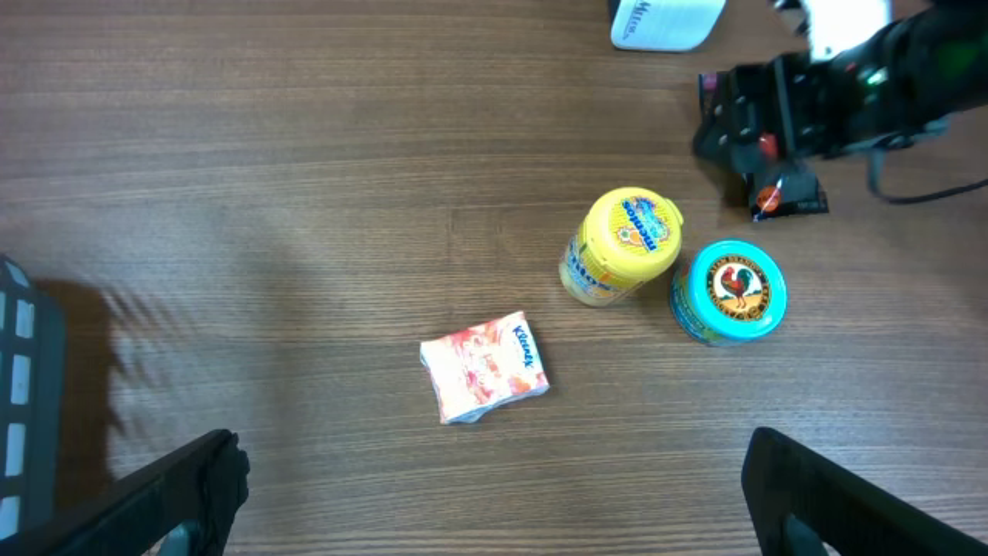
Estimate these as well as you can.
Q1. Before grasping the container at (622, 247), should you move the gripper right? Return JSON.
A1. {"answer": true}

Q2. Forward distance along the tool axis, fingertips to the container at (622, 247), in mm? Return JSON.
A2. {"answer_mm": 192}

